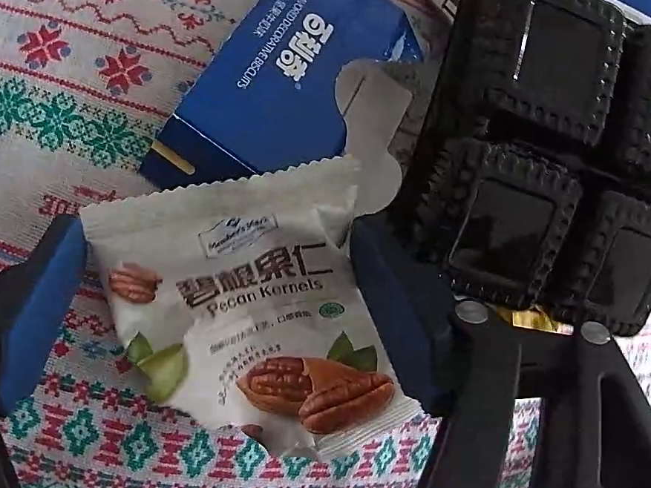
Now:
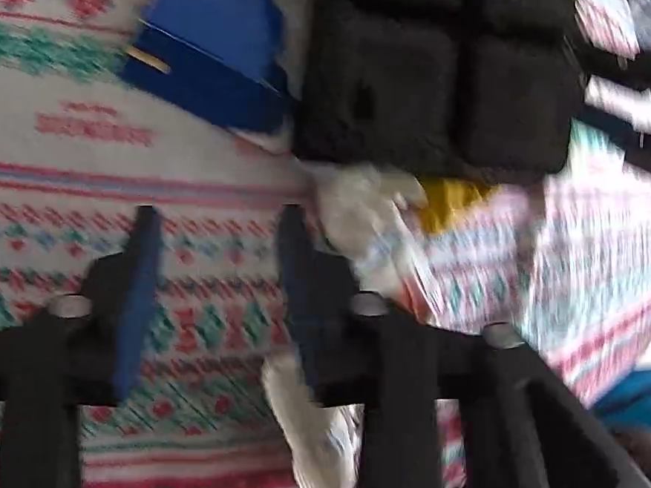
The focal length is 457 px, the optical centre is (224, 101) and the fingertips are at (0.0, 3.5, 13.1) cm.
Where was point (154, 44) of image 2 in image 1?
[178, 138]
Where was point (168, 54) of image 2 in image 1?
[192, 152]
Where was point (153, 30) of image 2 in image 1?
[178, 122]
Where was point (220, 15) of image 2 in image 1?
[259, 112]
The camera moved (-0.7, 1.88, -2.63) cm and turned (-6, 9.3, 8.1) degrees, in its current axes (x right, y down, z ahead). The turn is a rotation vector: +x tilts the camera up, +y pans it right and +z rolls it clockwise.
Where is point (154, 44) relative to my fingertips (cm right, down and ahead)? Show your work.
Same point in image 1: (178, 138)
Lens distortion: small
Without the rotation = (178, 138) rotated by (6, -9.3, -8.1) degrees = (104, 102)
Parallax in y = 102 - 44 = 58 px
Pixels from centre = 102 - 101 = 1 px
Depth = (focal length * move down - pixels from centre * move ahead) / parallax = (457 * 1.88 - 1 * (-2.63)) / 58 = (859.16 - (-2.63)) / 58 = 861.79 / 58 = 14.9 cm
Right of the camera = (x - centre x) * depth / focal length = (154 - 224) * 14.9 / 457 = -2.3 cm
Down from the camera = (y - centre y) * depth / focal length = (44 - 101) * 14.9 / 457 = -1.9 cm
From the fingertips = (right, down, depth) - fingertips = (-2.3, -1.9, 14.9) - (0.0, 3.5, 13.1) = (-2.3, -5.4, 1.8) cm
Between the fingers? no
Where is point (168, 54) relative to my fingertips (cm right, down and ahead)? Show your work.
Same point in image 1: (192, 152)
Lens distortion: small
Without the rotation = (192, 152) rotated by (6, -9.3, -8.1) degrees = (121, 114)
Parallax in y = 114 - 54 = 60 px
Pixels from centre = 114 - 101 = 13 px
Depth = (focal length * move down - pixels from centre * move ahead) / parallax = (457 * 1.88 - 13 * (-2.63)) / 60 = (859.16 - (-34.19)) / 60 = 893.35 / 60 = 14.9 cm
Right of the camera = (x - centre x) * depth / focal length = (168 - 224) * 14.9 / 457 = -1.8 cm
Down from the camera = (y - centre y) * depth / focal length = (54 - 101) * 14.9 / 457 = -1.5 cm
From the fingertips = (right, down, depth) - fingertips = (-1.8, -1.5, 14.9) - (0.0, 3.5, 13.1) = (-1.8, -5.0, 1.8) cm
Between the fingers? no
